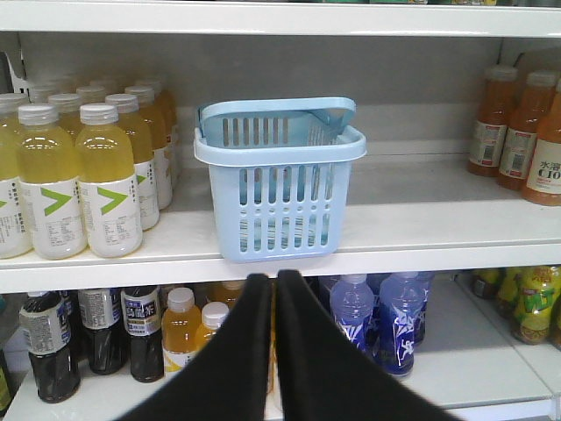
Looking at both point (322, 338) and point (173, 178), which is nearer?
point (322, 338)

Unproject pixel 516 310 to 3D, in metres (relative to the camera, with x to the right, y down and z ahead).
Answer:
(0.474, 0.224, 0.837)

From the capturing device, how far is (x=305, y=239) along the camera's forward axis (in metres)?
0.523

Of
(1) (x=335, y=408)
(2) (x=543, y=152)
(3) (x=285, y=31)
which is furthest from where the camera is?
(2) (x=543, y=152)

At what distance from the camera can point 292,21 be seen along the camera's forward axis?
0.441m

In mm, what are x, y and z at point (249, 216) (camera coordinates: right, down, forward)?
(-24, 25, 494)

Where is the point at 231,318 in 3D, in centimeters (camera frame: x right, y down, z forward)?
(-0.8, 2.6, 9.0)

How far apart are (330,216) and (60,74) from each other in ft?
1.833

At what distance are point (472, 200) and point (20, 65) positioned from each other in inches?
31.36

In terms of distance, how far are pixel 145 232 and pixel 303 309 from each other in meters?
0.542

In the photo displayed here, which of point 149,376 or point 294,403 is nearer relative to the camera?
point 294,403

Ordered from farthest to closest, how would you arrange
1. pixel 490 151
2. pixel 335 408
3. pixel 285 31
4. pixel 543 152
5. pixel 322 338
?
1. pixel 490 151
2. pixel 543 152
3. pixel 285 31
4. pixel 322 338
5. pixel 335 408

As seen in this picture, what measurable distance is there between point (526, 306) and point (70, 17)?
33.99 inches

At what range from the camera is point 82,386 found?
723 mm

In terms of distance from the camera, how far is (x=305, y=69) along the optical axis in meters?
0.807

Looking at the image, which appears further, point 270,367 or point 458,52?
point 458,52

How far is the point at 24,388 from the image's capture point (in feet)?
2.333

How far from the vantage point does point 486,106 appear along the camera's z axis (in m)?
0.787

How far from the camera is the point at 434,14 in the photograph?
0.451 metres

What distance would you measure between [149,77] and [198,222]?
1.007 ft

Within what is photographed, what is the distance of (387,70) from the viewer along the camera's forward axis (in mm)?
824

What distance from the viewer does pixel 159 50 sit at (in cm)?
76.8

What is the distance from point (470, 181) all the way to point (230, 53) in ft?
1.629
